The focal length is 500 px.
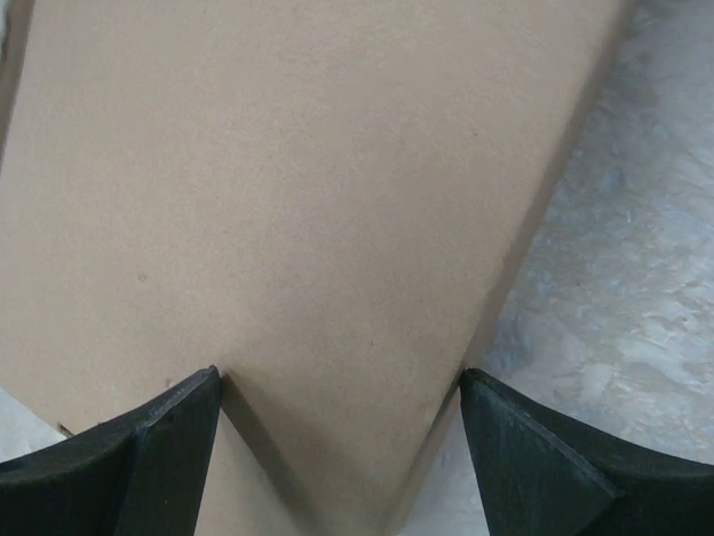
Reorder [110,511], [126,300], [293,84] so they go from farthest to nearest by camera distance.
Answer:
[126,300], [293,84], [110,511]

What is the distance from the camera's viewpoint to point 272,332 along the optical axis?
14.0 cm

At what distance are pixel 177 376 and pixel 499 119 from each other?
0.120 meters

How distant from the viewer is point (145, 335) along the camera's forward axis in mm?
160

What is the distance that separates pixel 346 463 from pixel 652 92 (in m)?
0.146

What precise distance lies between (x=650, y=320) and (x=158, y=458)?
0.490 ft

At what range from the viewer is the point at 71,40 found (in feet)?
0.548

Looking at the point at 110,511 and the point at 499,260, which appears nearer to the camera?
the point at 110,511

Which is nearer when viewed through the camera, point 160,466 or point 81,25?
point 160,466

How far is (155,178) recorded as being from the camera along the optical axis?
6.13 inches

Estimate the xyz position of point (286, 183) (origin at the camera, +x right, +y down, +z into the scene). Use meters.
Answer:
(-0.020, -0.023, 0.137)

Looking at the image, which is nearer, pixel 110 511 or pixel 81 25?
pixel 110 511

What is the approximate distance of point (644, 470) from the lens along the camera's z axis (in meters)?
0.064

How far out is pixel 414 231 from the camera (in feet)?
0.407

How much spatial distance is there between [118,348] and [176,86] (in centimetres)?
8.8

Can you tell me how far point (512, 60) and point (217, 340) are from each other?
4.31 inches

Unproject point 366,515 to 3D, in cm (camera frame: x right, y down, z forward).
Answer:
(0.3, 6.7, 13.3)

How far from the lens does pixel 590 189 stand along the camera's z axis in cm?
16.4

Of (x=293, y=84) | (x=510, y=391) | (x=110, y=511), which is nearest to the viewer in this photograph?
(x=110, y=511)

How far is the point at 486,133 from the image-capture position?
11.7cm

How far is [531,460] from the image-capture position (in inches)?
3.47

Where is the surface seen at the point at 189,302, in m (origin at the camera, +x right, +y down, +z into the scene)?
(-0.052, 0.011, 0.152)

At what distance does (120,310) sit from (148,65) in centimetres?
8.0
